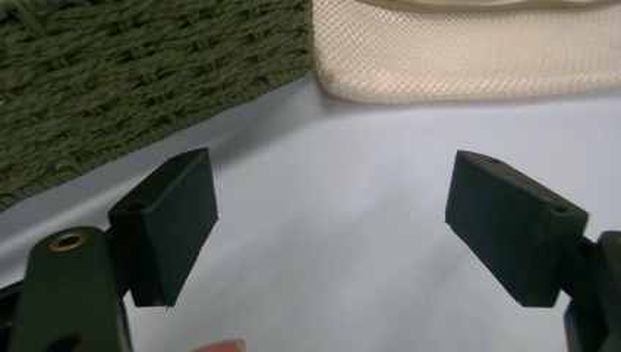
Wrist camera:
Measured in 3D, the distance from the spot at pixel (204, 13) to the spot at pixel (402, 228) is 11.8 centimetres.
Measured in 3D, the distance from the spot at pixel (453, 189) to the spot at pixel (397, 269) is 4.7 centimetres.
Measured in 3D, the distance from the spot at pixel (276, 175) to the spot at pixel (194, 327) is 7.0 centimetres.
Looking through the camera, the spot at pixel (453, 189) is about 9.8 centimetres away.
From the lens, the spot at pixel (402, 228) is about 13.9 centimetres away.
For the spot at pixel (397, 269) versus the spot at pixel (214, 97), closer to the camera is the spot at pixel (397, 269).
The distance between the camera and the spot at pixel (276, 175) comes out to 14.9 centimetres.
From the look of it, the spot at pixel (204, 13) is 12.1 centimetres from the camera.
